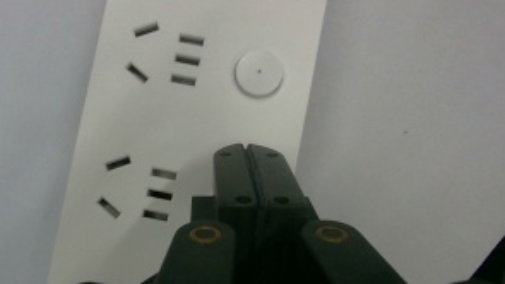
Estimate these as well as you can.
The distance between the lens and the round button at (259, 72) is 118mm.
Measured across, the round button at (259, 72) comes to 15mm.
